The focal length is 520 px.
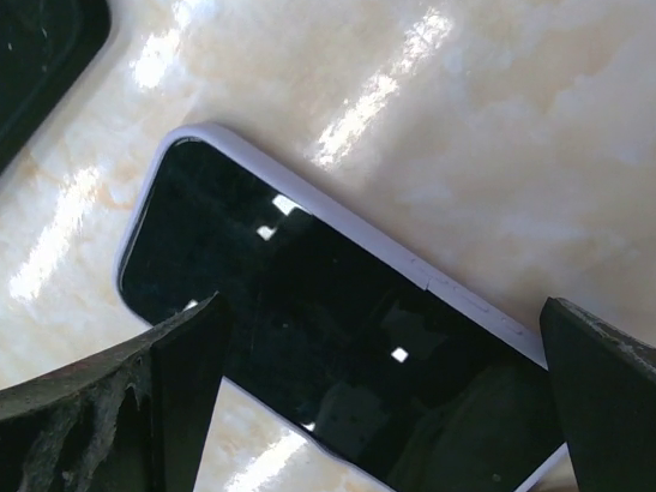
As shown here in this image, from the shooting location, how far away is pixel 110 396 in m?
0.092

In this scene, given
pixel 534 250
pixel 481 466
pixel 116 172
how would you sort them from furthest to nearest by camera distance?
pixel 116 172
pixel 481 466
pixel 534 250

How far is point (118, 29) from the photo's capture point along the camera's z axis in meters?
0.165

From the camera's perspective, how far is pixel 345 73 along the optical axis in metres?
0.143

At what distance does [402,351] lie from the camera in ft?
0.523

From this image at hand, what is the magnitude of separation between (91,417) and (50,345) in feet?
0.530

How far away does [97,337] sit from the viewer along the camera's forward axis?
21.7 cm

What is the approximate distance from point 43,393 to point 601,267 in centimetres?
13.0

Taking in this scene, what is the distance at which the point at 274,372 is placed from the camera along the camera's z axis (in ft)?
0.593

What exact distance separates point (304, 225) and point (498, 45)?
7.3cm

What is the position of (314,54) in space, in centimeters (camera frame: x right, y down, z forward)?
(-0.3, -5.3, 14.5)

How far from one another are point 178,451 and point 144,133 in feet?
0.334

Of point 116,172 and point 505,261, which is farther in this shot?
point 116,172

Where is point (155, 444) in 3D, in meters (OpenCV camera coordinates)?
(-0.034, 0.039, 0.108)

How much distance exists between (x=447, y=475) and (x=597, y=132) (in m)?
0.119

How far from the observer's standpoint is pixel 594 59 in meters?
0.119

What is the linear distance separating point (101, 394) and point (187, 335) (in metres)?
0.035

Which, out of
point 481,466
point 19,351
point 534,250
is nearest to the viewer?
point 534,250

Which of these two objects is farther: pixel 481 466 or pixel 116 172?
pixel 116 172

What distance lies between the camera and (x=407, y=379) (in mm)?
162

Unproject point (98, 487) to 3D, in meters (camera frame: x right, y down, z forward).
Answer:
(-0.037, 0.039, 0.089)

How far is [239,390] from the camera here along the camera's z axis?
200 mm

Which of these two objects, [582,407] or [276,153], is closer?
[582,407]
